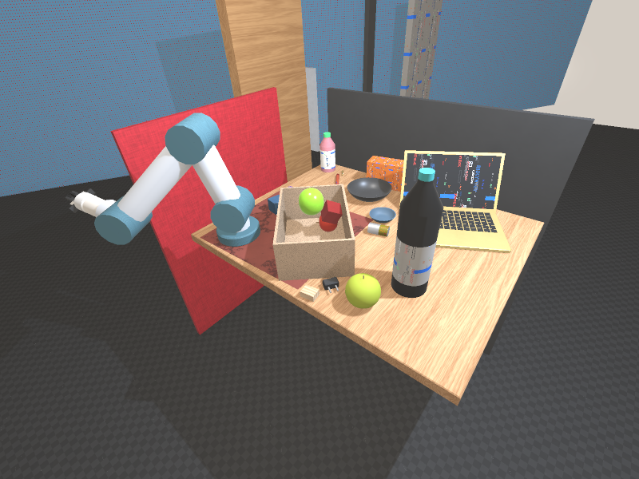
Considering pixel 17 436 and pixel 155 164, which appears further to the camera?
pixel 17 436

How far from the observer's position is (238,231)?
952 mm

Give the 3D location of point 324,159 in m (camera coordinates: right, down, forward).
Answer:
(0.022, -0.336, 1.344)

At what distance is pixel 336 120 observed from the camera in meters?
1.371

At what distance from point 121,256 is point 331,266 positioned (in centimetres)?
194.8

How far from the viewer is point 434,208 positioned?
2.099 feet

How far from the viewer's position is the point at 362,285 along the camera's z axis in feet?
2.350

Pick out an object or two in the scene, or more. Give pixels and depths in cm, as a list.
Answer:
- bottle [327, 153]: 132.6 cm
- battery [379, 229]: 97.0 cm
- block [309, 293]: 78.0 cm

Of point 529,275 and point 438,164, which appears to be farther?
point 529,275

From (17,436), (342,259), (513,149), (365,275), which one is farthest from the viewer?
(17,436)

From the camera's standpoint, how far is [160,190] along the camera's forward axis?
871 mm

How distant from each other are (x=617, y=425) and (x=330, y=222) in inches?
52.77

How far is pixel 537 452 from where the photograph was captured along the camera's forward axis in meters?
1.145

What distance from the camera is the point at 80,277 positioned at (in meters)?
2.040

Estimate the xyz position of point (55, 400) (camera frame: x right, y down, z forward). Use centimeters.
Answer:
(-114.4, 69.7, 138.9)

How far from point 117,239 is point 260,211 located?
44.2 cm

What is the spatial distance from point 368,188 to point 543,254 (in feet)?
4.816

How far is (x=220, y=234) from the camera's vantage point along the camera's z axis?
97.5cm
